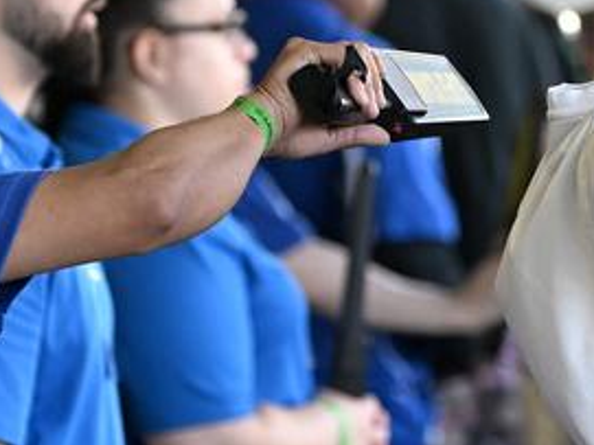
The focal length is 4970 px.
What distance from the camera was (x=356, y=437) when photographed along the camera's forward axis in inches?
327

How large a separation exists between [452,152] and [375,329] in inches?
76.7

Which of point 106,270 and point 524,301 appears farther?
point 106,270

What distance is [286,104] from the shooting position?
4.84 meters

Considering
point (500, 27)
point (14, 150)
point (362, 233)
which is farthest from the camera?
point (500, 27)

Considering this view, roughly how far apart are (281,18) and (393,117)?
18.7 ft

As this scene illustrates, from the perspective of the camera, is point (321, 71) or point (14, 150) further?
point (14, 150)

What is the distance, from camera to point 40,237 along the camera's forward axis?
15.5ft

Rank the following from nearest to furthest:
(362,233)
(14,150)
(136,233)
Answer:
1. (136,233)
2. (14,150)
3. (362,233)

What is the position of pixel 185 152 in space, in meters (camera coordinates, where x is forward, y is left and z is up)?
(4.70, 0.11, 0.07)

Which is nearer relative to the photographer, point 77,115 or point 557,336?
point 557,336

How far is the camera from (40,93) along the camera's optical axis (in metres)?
7.99

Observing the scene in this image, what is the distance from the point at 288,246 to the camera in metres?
9.38

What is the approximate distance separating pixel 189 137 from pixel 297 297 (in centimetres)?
334

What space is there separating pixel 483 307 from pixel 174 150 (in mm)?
5080

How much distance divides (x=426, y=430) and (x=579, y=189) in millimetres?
5428

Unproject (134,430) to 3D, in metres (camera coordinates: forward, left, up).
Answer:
(7.59, 0.25, -0.32)

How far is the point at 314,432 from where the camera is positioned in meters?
7.97

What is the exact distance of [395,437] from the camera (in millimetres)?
10267

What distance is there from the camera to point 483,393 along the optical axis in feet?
36.2

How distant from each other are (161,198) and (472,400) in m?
6.43

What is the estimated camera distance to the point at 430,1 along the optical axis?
12006mm

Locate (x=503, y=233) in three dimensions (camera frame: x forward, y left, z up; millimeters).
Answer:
(11042, -457, -24)
